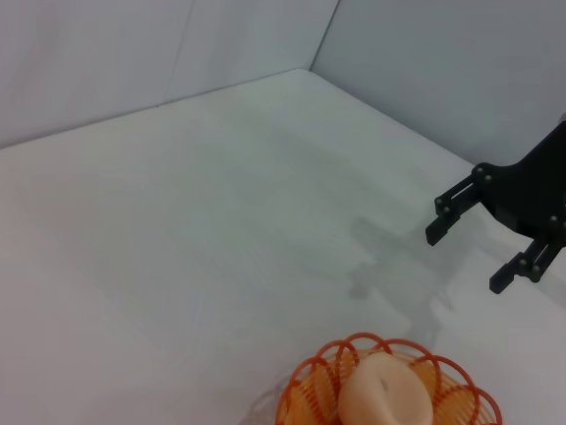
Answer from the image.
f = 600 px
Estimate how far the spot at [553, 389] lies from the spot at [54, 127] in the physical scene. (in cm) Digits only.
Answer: 52
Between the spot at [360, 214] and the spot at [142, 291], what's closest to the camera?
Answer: spot at [142, 291]
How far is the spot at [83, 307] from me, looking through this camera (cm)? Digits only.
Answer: 41
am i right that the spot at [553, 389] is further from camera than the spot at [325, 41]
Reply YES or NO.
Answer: NO
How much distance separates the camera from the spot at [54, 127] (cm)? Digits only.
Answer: 57
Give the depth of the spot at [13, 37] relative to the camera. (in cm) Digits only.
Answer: 47
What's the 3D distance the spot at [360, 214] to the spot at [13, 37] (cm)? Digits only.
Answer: 38
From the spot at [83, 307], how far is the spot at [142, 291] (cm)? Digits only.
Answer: 5
